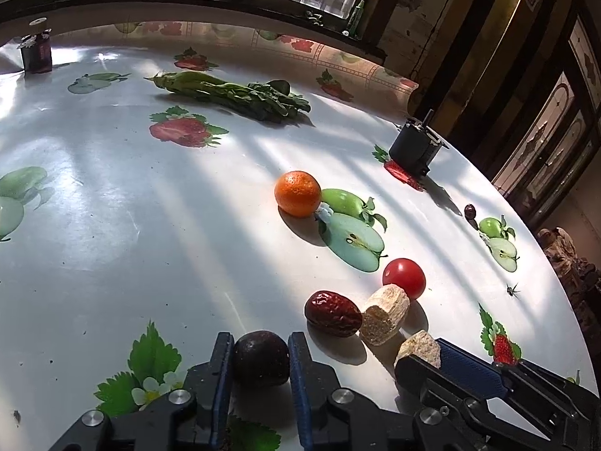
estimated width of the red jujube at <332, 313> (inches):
0.9
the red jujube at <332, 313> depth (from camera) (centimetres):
14.4
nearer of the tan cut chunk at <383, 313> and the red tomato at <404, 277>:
tan cut chunk
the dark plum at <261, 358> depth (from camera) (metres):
0.112
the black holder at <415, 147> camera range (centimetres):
31.6
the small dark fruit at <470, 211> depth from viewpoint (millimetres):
310
